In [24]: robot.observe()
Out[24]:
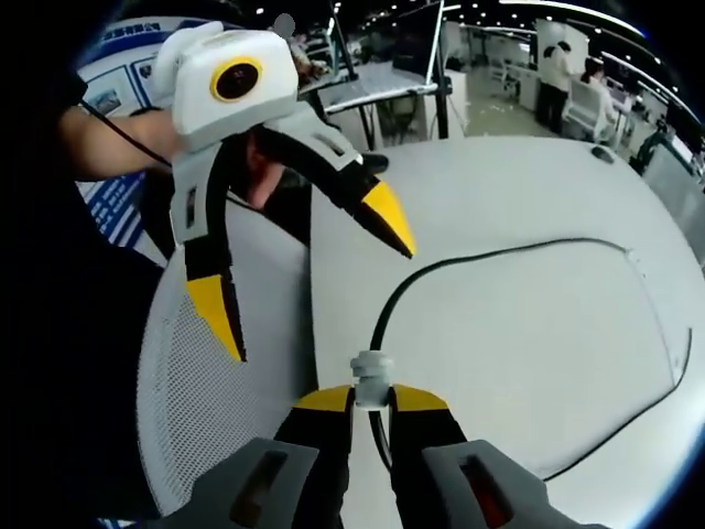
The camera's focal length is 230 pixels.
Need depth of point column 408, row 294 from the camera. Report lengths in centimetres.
28.6cm
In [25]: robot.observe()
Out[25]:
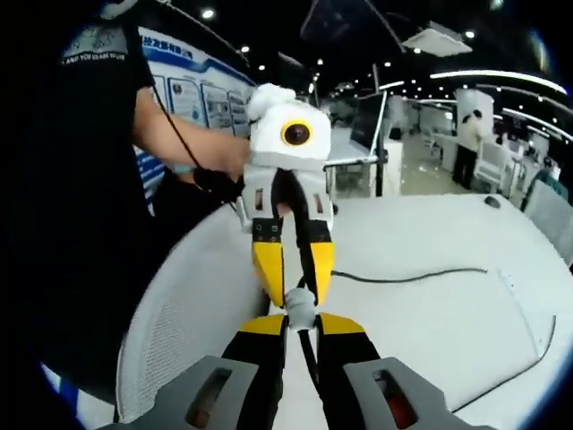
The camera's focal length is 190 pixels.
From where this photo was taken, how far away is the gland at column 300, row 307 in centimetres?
11.0cm
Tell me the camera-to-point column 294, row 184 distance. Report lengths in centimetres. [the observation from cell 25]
18.3cm
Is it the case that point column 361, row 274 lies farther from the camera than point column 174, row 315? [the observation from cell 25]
yes
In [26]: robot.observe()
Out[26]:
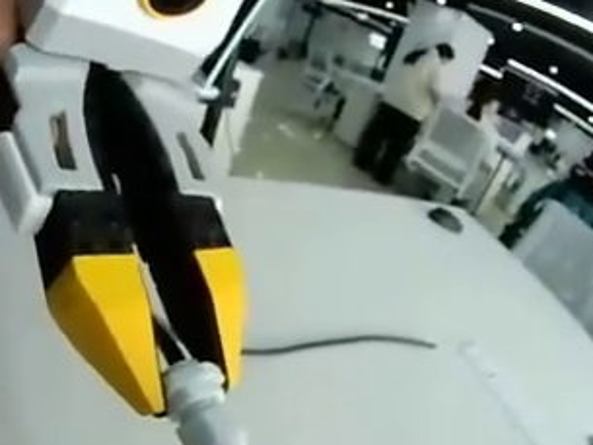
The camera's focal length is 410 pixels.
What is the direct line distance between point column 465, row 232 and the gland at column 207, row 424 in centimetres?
104.8cm
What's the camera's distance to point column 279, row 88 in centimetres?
494.6cm
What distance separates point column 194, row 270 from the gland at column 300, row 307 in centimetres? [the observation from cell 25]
23.3cm
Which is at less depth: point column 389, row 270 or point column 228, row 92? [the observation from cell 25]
point column 389, row 270
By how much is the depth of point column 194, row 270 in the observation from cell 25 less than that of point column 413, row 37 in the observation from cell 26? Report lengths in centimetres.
475.8cm
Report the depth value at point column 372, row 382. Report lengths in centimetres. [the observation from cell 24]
10.6cm
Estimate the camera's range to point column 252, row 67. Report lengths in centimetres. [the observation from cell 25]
287.6cm
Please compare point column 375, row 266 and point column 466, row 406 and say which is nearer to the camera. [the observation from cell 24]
point column 466, row 406
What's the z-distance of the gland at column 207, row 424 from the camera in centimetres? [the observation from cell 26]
10.1cm
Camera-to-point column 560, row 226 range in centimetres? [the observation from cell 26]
102.1cm
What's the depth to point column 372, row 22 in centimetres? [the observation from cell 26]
510.5cm
